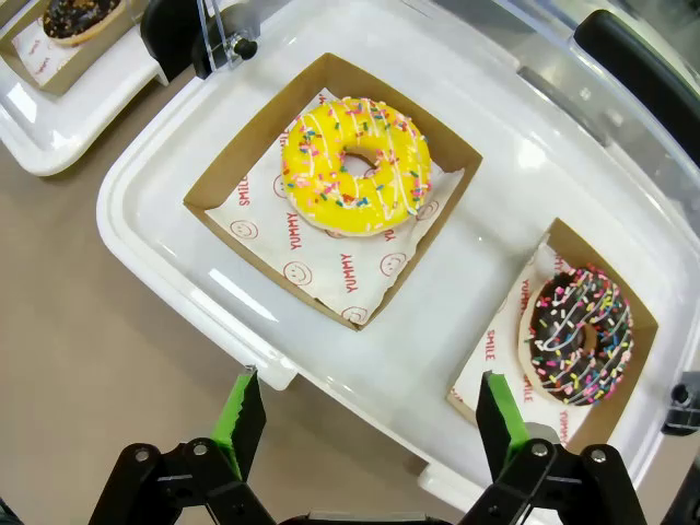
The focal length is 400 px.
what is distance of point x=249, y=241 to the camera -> about 24.1 centimetres
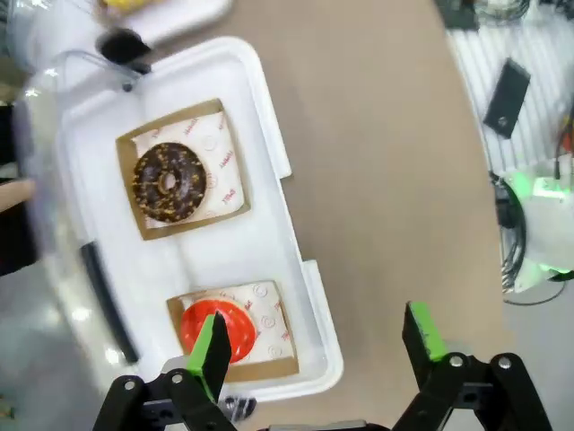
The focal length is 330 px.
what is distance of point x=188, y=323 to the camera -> about 37.4 centimetres
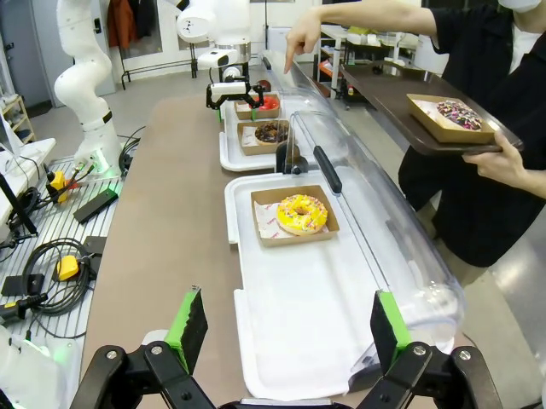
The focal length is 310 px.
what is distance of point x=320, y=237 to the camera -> about 53.2 centimetres
